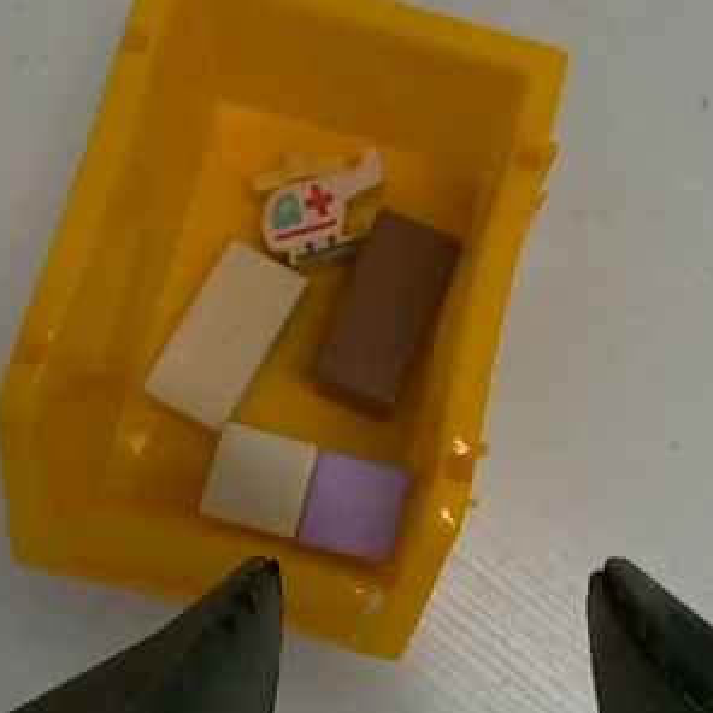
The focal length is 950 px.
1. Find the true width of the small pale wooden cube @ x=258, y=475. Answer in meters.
0.029m.
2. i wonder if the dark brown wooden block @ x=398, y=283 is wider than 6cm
No.
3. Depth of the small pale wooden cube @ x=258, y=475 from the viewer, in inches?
11.2in.
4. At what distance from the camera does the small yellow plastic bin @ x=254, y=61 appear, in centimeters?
29.8cm.
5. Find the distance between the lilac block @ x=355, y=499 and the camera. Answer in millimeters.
286mm.
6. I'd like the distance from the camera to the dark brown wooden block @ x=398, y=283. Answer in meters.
0.299m.
